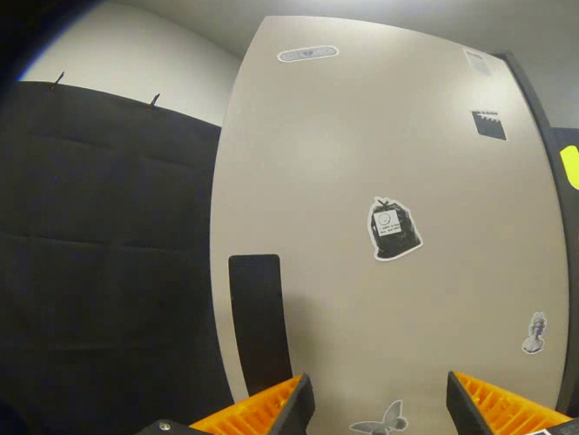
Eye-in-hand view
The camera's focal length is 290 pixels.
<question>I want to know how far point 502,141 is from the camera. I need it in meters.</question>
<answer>0.235 meters</answer>
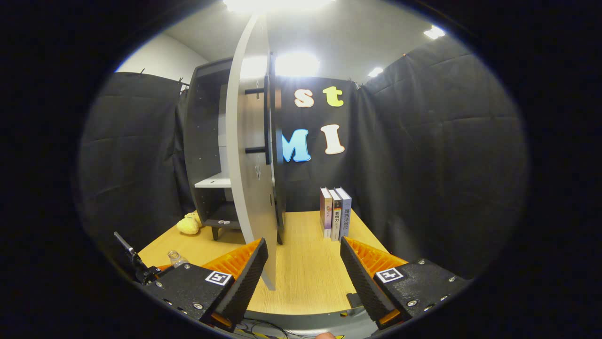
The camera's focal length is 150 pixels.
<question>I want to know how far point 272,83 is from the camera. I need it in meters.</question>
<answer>0.448 meters</answer>
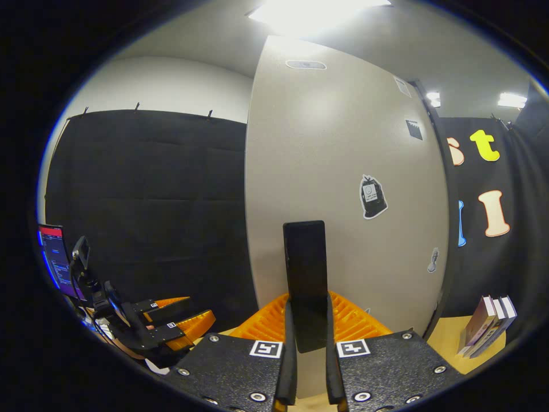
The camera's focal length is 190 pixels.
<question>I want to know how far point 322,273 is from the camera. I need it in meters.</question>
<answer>0.118 meters</answer>
